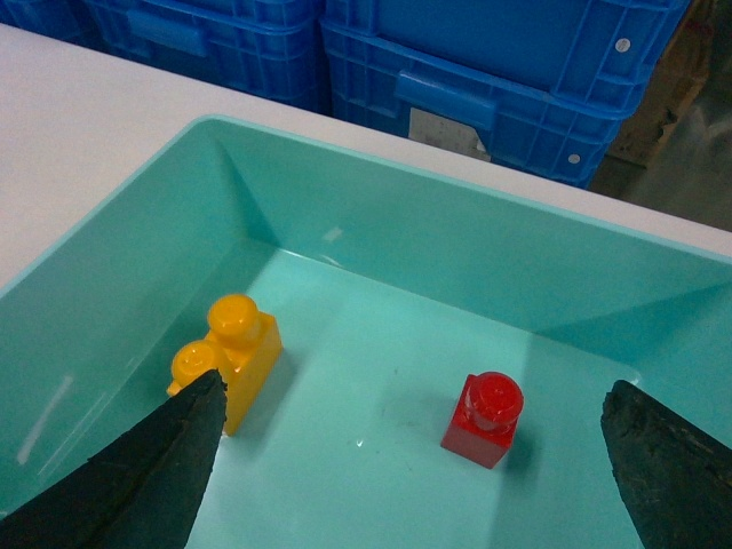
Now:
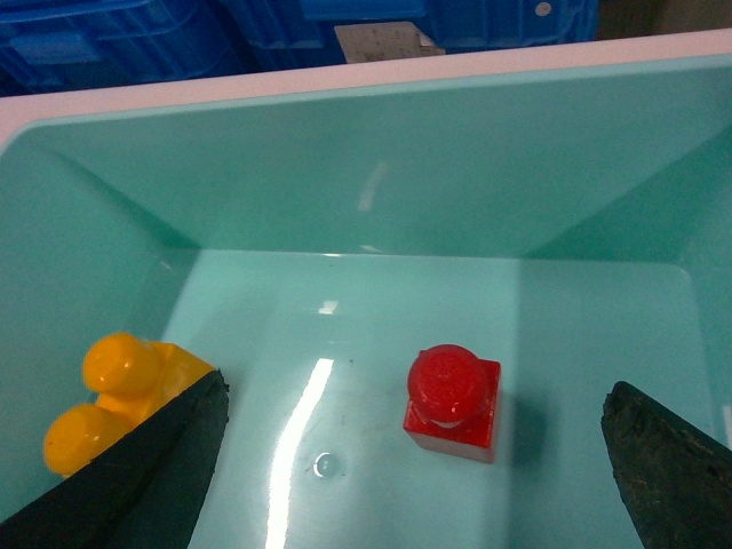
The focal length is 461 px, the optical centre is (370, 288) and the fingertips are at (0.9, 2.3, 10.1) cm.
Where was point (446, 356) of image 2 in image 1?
[501, 379]
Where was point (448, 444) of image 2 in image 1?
[475, 443]
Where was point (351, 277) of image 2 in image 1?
[401, 307]
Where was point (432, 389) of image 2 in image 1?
[489, 397]
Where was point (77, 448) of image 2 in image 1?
[204, 371]
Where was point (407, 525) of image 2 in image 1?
[422, 500]
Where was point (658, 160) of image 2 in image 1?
[648, 296]
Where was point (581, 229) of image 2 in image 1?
[580, 325]
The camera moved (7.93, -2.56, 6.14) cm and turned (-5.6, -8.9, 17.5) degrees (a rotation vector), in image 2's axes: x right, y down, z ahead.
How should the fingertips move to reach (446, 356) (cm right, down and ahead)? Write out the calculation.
Same point in image 1: (501, 379)
Lens distortion: small
With the camera's turn undone = (501, 379) rotated by (5.6, 8.9, -17.5) degrees = (596, 281)
Shift in x = 596 - 446 = 150 px
Pixels from centre = 596 - 370 = 226 px
Depth = (focal length * move right - pixels from centre * move ahead) / shift = (461 * 7.93 - 226 * 6.14) / 150 = (3655.73 - 1387.64) / 150 = 2268.09 / 150 = 15.1 cm
Right of the camera = (x - centre x) * depth / focal length = (446 - 370) * 15.1 / 461 = 2.5 cm
Down from the camera = (y - centre y) * depth / focal length = (356 - 288) * 15.1 / 461 = 2.2 cm
From the fingertips = (right, down, depth) - fingertips = (2.5, 2.2, 15.1) - (0.9, 2.3, 10.1) = (1.6, -0.1, 5.0) cm
Is that point where the fingertips would close? no
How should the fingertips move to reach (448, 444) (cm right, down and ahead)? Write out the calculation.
Same point in image 1: (475, 443)
Lens distortion: small
With the camera's turn undone = (475, 443) rotated by (5.6, 8.9, -17.5) degrees = (586, 352)
Shift in x = 586 - 448 = 138 px
Pixels from centre = 586 - 370 = 216 px
Depth = (focal length * move right - pixels from centre * move ahead) / shift = (461 * 7.93 - 216 * 6.14) / 138 = (3655.73 - 1326.24) / 138 = 2329.49 / 138 = 16.9 cm
Right of the camera = (x - centre x) * depth / focal length = (448 - 370) * 16.9 / 461 = 2.9 cm
Down from the camera = (y - centre y) * depth / focal length = (444 - 288) * 16.9 / 461 = 5.7 cm
From the fingertips = (right, down, depth) - fingertips = (2.9, 5.7, 16.9) - (0.9, 2.3, 10.1) = (2.0, 3.4, 6.8) cm
Is that point where the fingertips would close? no
